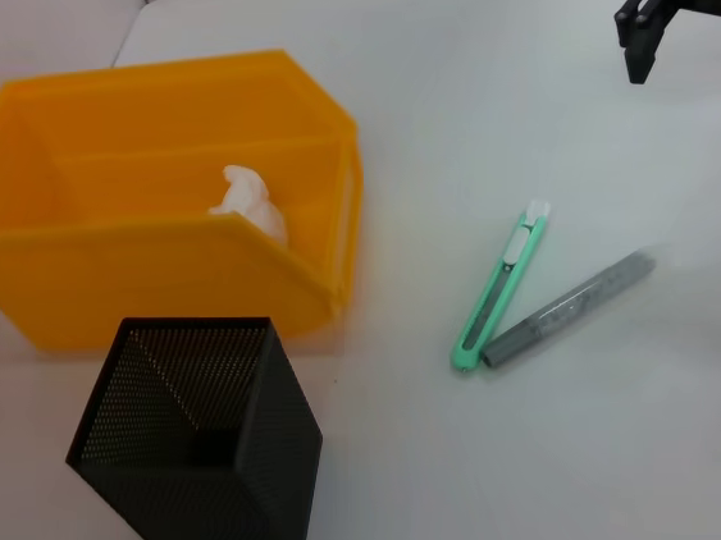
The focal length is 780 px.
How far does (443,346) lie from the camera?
44.3cm

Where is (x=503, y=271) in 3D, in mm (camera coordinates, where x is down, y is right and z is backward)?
(1, 84, -460)

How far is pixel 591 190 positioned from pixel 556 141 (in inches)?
2.08

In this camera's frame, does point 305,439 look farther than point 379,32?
No

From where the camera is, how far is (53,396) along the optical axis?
472 mm

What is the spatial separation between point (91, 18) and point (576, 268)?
472 mm

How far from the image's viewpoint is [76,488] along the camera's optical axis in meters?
0.43

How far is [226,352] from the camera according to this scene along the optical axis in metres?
0.36

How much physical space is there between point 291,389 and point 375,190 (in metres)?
0.21

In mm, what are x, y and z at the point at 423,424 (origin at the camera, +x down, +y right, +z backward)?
(82, 33, -414)

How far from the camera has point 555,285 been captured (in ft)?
1.50

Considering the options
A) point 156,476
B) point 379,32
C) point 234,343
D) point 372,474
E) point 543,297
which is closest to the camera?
point 156,476

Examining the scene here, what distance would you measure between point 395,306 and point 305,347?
0.06m

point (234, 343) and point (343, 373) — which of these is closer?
point (234, 343)

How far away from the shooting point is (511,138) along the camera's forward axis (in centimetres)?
54.4

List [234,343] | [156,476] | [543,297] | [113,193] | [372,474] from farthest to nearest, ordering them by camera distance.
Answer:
[113,193] > [543,297] > [372,474] > [234,343] > [156,476]

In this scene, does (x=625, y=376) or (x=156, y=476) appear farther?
(x=625, y=376)

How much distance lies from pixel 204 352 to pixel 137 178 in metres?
0.20

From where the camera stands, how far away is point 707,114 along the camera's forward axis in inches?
20.63

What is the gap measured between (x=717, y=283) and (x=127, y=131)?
36.2 cm

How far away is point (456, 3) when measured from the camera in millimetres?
668

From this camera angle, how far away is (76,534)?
410 mm

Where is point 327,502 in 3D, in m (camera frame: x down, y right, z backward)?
(0.117, -0.017, -0.396)
